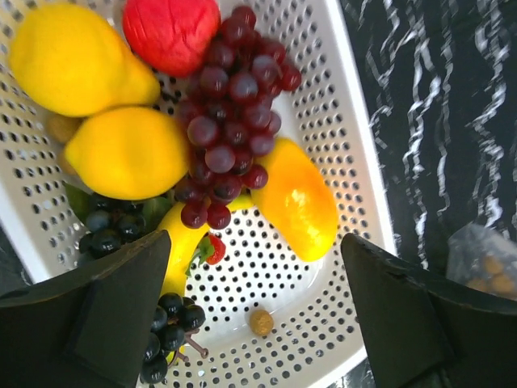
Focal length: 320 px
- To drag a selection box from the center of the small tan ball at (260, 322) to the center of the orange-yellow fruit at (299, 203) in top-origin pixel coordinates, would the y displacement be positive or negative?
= negative
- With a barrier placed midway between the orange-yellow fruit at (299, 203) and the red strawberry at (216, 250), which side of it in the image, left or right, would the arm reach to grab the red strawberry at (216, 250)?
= left
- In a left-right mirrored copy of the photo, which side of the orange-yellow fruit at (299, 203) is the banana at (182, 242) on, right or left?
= right
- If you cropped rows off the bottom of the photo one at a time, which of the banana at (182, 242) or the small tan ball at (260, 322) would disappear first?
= the small tan ball
